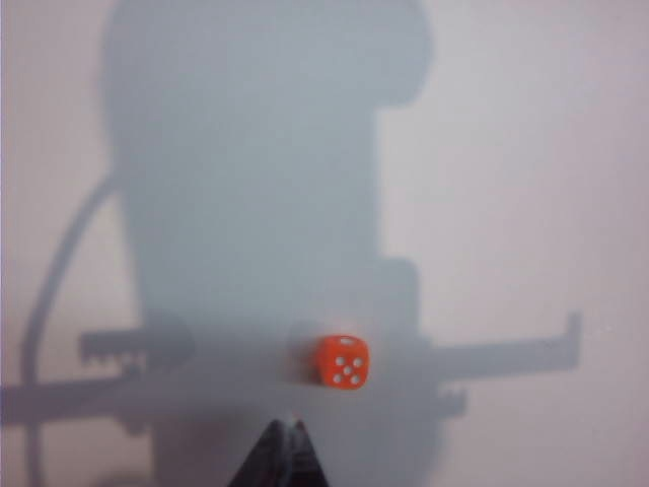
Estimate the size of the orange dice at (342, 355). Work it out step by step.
True size ≈ 1.5 cm
Opposite edges: (342, 335), (342, 389)
Size in pixels = 389 - 335 = 54 px
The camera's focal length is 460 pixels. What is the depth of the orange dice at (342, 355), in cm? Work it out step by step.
Depth = focal length * true size / size in pixels = 460 * 1.5 / 54 = 12.8 cm
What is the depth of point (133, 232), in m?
0.124
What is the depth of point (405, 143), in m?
0.132
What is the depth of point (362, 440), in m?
0.144
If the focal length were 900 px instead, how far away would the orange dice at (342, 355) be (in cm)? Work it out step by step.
Depth = focal length * true size / size in pixels = 900 * 1.5 / 54 = 25.0 cm
